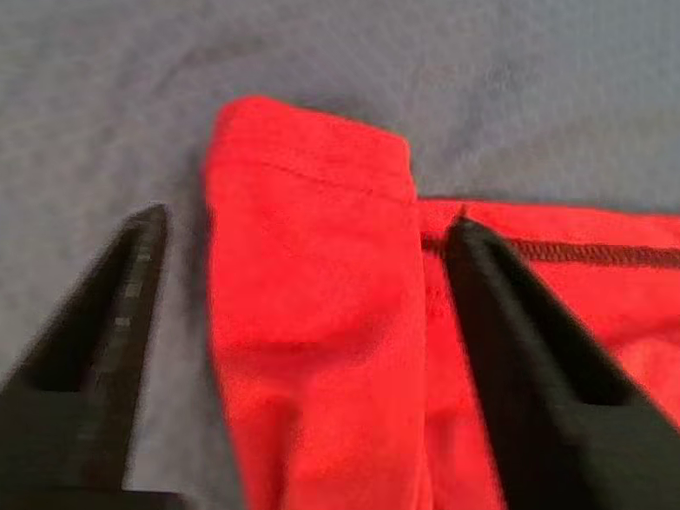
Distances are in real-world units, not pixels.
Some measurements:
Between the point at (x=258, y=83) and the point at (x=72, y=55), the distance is 2.3 in.
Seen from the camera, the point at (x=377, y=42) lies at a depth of 8.0 in.
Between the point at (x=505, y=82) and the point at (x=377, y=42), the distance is 2.1 in.
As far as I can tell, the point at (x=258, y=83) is 7.2 in from the camera.
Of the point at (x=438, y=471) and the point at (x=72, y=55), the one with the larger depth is the point at (x=438, y=471).
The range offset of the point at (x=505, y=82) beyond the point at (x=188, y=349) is 1.8 in.
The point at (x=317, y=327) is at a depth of 6.4 in.
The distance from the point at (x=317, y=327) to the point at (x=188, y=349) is 1.7 in.
